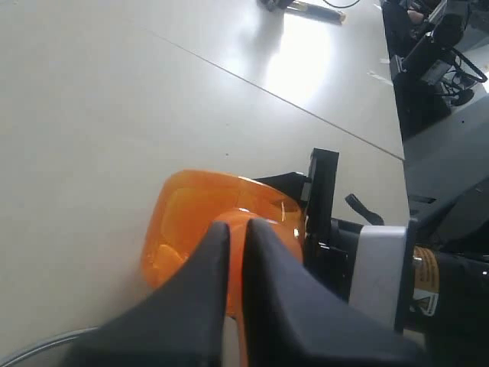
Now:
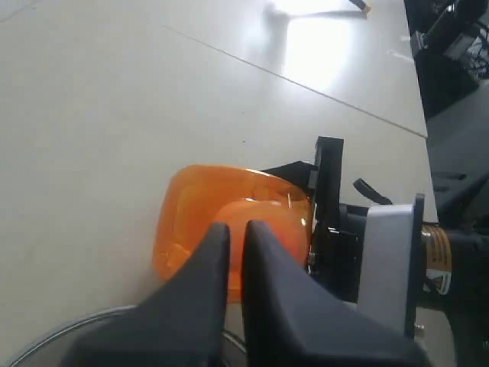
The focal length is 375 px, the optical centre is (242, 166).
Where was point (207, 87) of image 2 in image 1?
[190, 96]
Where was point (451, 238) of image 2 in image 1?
[440, 259]
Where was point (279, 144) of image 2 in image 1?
[261, 157]
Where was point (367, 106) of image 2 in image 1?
[348, 125]
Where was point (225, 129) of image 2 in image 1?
[206, 139]
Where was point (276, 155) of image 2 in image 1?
[258, 169]
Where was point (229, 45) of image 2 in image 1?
[214, 55]
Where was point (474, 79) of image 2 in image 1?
[447, 106]
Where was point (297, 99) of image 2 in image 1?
[280, 113]
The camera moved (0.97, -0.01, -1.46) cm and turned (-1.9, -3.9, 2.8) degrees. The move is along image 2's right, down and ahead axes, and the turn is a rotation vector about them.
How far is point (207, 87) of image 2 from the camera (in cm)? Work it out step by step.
Match in image 1: (190, 96)
Lens distortion: small
Corrected for the turn = (190, 96) rotated by (1.9, 3.9, -2.8) degrees = (212, 86)
Shift in x = 212 - 207 = 5 px, too small to triangulate
Estimated depth: about 61.8 cm
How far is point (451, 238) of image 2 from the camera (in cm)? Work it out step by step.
Match in image 1: (440, 259)
Lens distortion: small
Corrected for the turn = (440, 259) rotated by (1.9, 3.9, -2.8) degrees = (476, 239)
Shift in x = 476 - 451 = 25 px
Pixels from centre = 476 - 242 = 234 px
Depth = (focal length * move right - pixels from centre * move ahead) / shift = (375 * 0.97 - 234 * (-1.46)) / 25 = (363.75 - (-341.64)) / 25 = 705.39 / 25 = 28.2 cm
